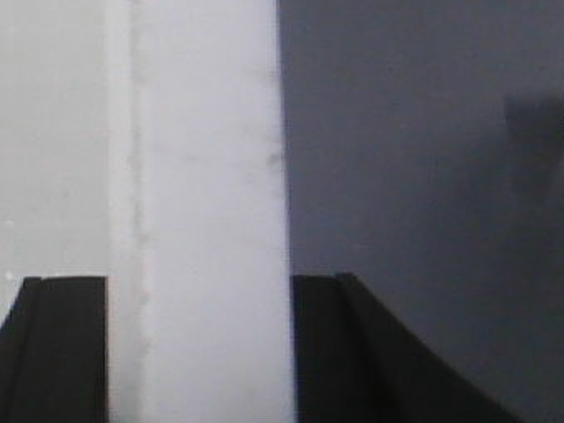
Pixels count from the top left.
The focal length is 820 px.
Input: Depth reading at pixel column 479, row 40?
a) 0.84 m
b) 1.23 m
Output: b
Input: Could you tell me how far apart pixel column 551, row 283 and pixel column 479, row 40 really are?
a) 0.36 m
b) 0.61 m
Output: a
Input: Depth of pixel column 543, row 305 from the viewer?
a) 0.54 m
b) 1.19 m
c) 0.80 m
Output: b
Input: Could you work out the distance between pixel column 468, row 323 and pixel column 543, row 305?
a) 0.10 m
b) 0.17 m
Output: a
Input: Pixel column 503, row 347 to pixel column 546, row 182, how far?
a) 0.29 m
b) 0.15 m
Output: a
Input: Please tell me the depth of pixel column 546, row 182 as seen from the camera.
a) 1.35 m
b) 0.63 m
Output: a
